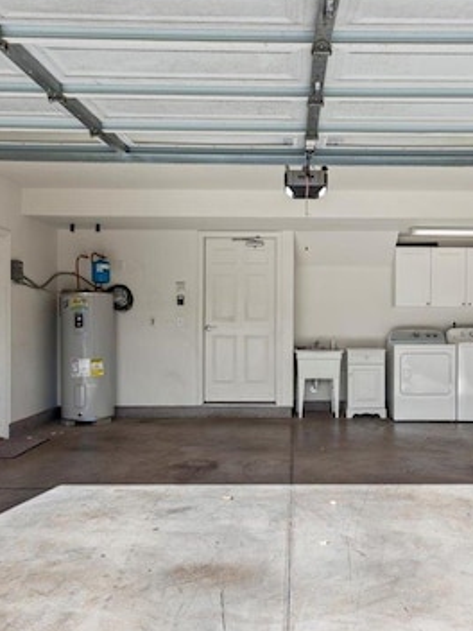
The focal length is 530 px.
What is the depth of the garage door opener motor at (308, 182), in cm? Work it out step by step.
Endpoints: (283, 182), (328, 182)
Physical size: about 32.2 cm
Size in pixels = 328 - 283 = 45 px
Depth = focal length * physical size / size in pixels = 530 * 32.2 / 45 = 379.2 cm
